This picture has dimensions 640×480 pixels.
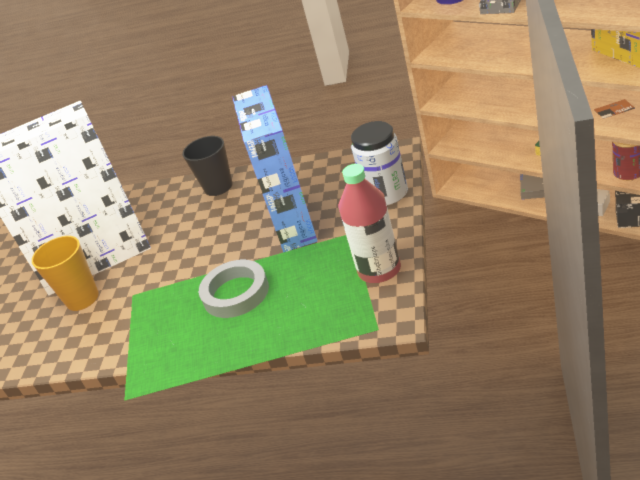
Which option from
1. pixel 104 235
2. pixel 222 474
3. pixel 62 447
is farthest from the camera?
pixel 62 447

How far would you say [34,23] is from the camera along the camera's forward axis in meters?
4.688

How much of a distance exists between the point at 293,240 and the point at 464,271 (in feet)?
3.234

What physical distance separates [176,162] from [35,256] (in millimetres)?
1756

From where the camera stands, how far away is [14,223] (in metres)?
1.335

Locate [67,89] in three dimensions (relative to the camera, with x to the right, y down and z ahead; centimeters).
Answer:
(-117.7, -70.1, 384.4)

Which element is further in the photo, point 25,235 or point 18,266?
point 18,266

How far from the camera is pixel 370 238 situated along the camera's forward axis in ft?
3.906

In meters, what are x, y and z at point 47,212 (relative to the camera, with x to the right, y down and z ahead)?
(-0.445, -0.045, 1.348)

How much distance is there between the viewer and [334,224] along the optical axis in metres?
1.384

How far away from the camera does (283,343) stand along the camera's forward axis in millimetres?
1193

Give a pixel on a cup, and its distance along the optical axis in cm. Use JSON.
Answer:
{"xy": [68, 273], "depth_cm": 131.7}

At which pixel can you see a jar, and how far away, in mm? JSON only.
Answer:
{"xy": [380, 159], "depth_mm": 1325}

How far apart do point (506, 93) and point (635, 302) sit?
2.202 ft

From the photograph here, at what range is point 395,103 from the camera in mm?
3009

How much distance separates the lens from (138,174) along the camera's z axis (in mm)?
3067

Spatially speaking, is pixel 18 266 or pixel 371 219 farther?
pixel 18 266

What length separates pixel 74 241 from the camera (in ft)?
4.446

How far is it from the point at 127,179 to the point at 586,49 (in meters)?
1.721
